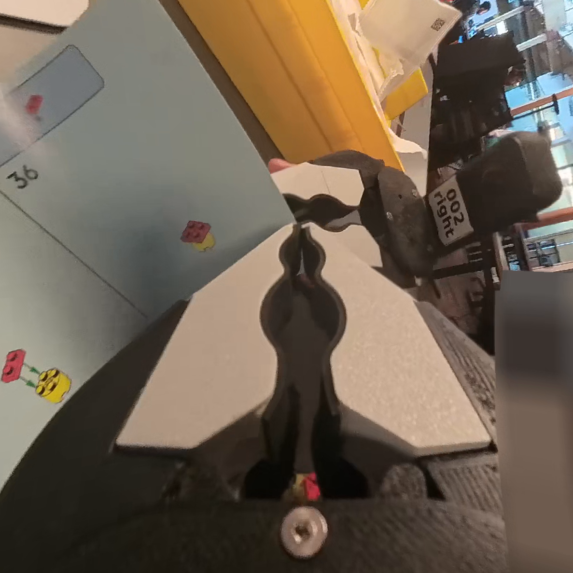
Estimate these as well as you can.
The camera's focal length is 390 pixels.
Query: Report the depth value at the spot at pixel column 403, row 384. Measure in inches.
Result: 2.9 inches
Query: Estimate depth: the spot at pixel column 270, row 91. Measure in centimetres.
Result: 30.5 centimetres
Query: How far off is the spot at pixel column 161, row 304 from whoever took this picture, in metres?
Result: 0.189 metres
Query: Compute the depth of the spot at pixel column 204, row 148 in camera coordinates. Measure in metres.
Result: 0.156 metres
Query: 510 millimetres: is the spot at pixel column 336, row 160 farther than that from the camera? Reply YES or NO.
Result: NO
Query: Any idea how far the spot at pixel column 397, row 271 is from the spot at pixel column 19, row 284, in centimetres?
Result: 19.0 centimetres
